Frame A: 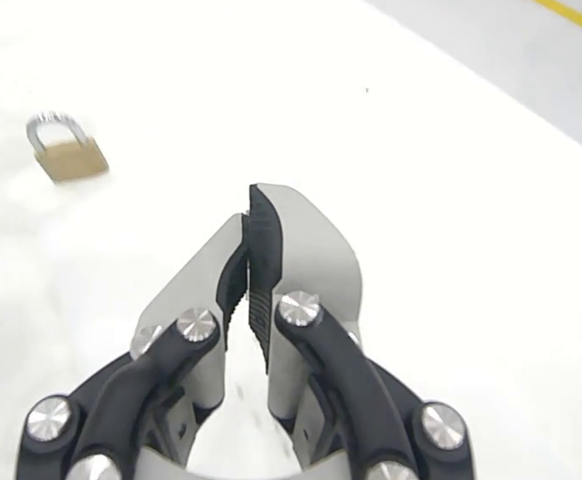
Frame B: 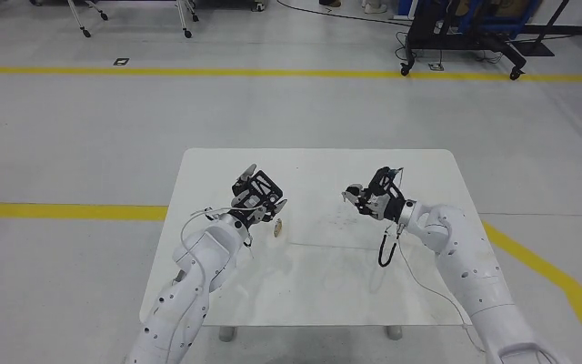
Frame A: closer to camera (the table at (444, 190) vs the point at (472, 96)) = table at (444, 190)
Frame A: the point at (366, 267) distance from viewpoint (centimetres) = 27
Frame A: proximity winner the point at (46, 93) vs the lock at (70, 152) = lock at (70, 152)
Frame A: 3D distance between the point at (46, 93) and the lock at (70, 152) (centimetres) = 12
